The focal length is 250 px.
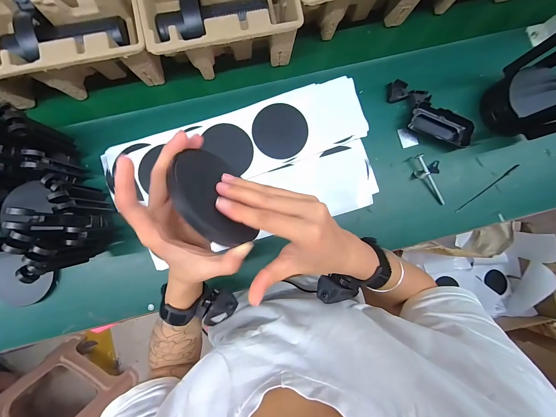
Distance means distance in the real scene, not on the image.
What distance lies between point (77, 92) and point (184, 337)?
0.435 m

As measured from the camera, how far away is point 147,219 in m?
0.208

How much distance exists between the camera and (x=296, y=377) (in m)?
0.231

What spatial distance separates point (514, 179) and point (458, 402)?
17.76 inches

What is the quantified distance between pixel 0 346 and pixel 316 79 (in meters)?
0.699

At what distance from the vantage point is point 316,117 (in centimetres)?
65.4

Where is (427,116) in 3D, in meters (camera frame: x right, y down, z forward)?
(0.276, -0.170, 0.463)

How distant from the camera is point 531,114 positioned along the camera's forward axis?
40.4 centimetres

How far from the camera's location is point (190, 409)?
0.240m

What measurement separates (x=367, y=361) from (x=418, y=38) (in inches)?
24.90

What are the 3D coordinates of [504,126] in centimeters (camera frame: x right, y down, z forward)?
(42.4, -15.3, 47.0)

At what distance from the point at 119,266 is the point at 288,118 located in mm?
393

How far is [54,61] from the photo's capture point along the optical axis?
34.4cm

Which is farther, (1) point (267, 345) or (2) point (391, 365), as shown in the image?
(1) point (267, 345)

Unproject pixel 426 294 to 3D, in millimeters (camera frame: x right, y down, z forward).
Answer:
(200, 116, 340)

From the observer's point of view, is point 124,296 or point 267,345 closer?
point 267,345

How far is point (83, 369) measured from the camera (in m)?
1.013

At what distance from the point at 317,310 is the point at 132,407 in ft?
0.805

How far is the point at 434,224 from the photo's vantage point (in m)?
0.457

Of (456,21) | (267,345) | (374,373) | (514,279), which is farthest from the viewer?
(514,279)

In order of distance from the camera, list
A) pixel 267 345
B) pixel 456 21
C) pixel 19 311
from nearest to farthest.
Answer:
pixel 267 345, pixel 19 311, pixel 456 21

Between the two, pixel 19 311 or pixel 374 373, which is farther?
pixel 19 311

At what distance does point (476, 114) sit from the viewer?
477 mm
